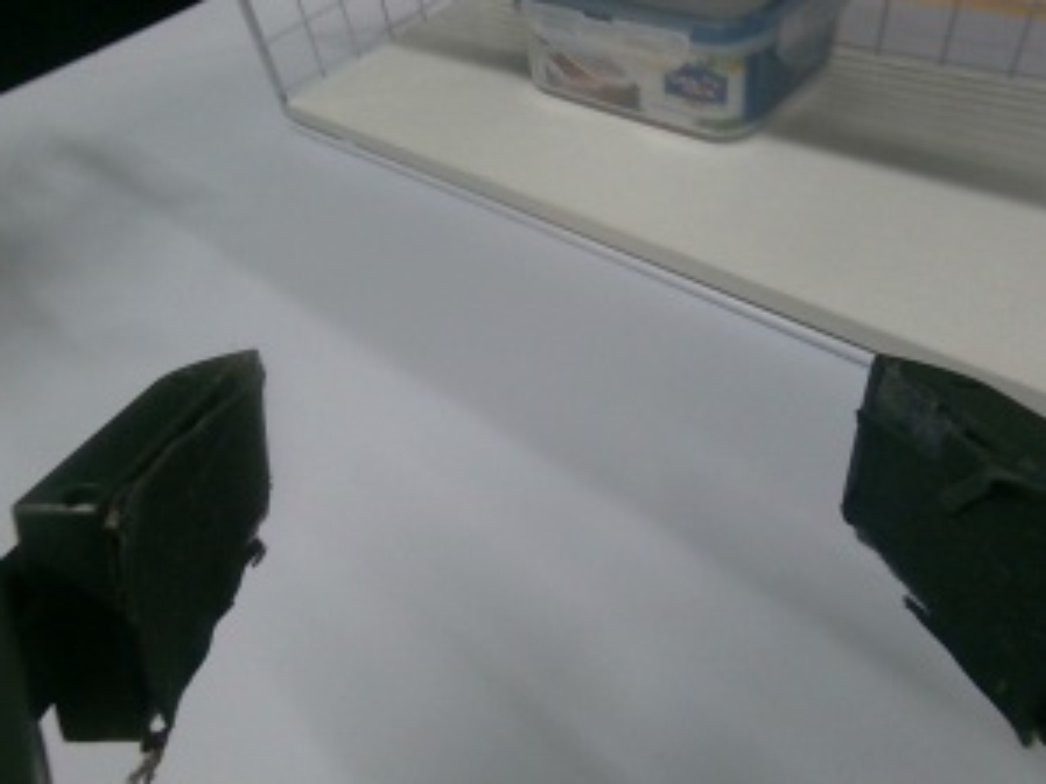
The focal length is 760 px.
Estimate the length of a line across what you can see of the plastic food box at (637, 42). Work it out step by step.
Real span ≈ 12.1 cm
Edges: (529, 42), (830, 42)
Span in the image = 830 - 529 = 301 px
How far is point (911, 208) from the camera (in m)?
0.253
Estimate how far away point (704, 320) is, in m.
0.254
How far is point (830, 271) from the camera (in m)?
0.240
